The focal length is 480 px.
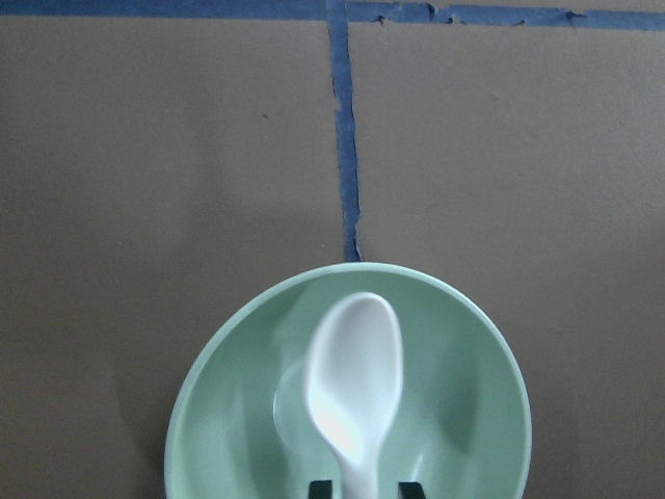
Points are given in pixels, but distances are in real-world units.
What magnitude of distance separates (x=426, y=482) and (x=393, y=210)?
12.4cm

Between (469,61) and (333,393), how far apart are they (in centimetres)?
17.4

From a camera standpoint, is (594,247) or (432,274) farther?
(594,247)

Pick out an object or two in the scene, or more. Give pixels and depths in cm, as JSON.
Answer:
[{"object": "white spoon", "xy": [353, 385], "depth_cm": 17.4}]

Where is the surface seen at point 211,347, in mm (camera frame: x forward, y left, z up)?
(159, 40, -31)

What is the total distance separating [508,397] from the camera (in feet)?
0.617

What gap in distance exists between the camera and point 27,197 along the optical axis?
0.653 ft

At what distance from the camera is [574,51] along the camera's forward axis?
25.4 centimetres

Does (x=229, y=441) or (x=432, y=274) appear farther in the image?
(x=432, y=274)

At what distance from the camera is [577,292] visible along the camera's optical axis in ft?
0.833

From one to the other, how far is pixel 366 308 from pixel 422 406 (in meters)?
0.068

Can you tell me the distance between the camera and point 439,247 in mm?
237

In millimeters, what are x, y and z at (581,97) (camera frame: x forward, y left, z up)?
(255, -131, 82)

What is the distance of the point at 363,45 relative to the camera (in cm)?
22.9

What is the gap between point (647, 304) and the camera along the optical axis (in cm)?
26.4

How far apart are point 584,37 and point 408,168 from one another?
0.123m

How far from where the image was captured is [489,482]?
0.634 ft

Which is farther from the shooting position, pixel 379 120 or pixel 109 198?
pixel 379 120
